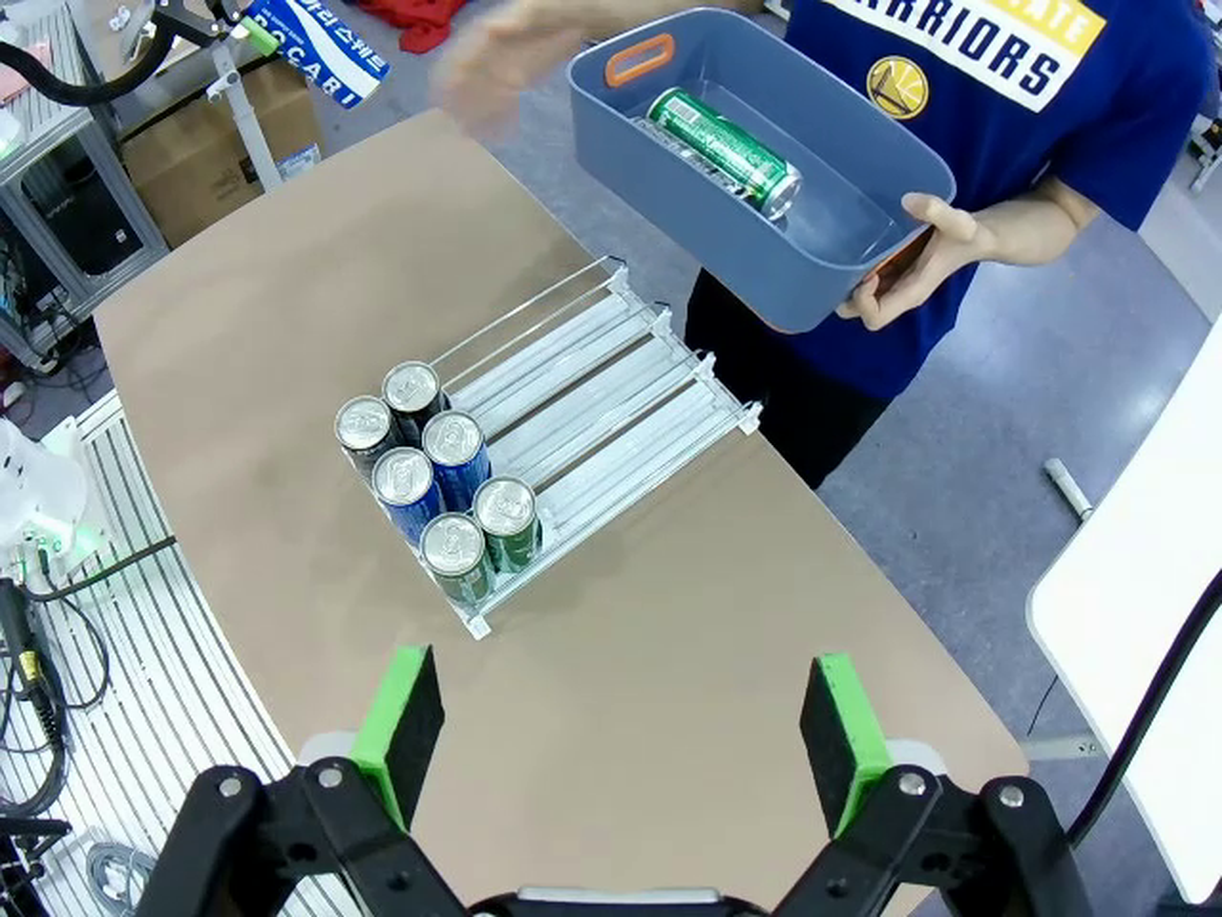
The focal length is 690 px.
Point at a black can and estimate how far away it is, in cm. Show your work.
Location: (413, 392)
Edges: (392, 414), (440, 390)
Span in the image = √((440 − 392)² + (414 − 390)²) = 54 px
Real span ≈ 4.8 cm
Depth = focal length × real span ÷ span in the image = 690 × 4.8 ÷ 54 = 61.3 cm
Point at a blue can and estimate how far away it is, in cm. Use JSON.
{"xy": [405, 486], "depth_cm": 54.6}
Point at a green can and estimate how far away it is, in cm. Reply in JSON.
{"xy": [770, 180], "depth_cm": 48.1}
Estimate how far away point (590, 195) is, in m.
1.99
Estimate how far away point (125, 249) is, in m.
1.60
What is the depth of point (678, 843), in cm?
58.2
